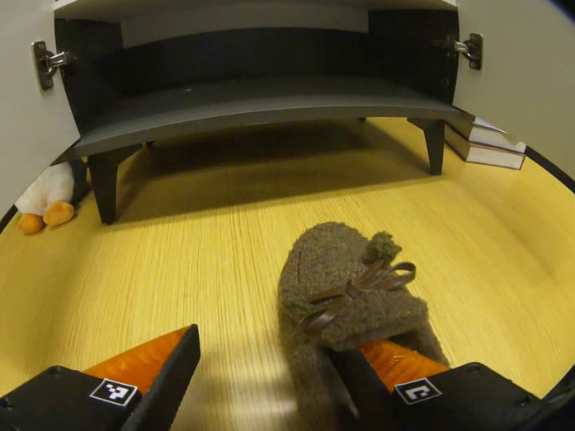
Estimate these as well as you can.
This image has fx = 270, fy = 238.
Question: Compute the depth of the spot at pixel 480,112 in camera coordinates.
Answer: 25.3 centimeters

Question: Which has the larger distance to the camera, the spot at pixel 170,258 or the spot at pixel 280,185?
Answer: The spot at pixel 280,185

Question: How far is the counter at pixel 175,248 from me, looking through this camera? Don't guess: give 'unknown' if it isn't shown.
Answer: 24.9 centimeters

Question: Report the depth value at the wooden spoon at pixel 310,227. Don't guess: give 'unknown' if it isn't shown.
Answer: unknown

